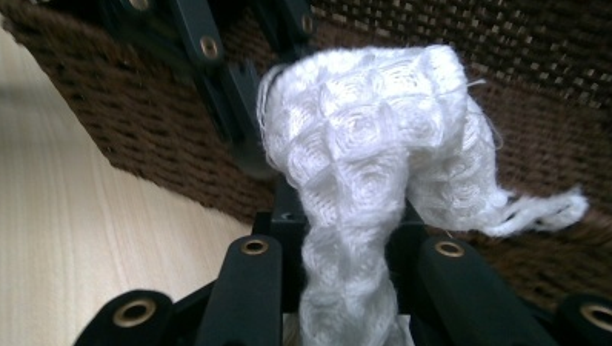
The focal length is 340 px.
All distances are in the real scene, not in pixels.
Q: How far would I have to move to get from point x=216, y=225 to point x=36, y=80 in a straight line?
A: The segment joining point x=216, y=225 and point x=36, y=80 has a length of 211 mm.
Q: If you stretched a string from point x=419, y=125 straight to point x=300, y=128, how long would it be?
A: Between point x=419, y=125 and point x=300, y=128, the distance is 24 mm.
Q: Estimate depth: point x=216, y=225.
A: The estimated depth of point x=216, y=225 from the camera is 219 mm.
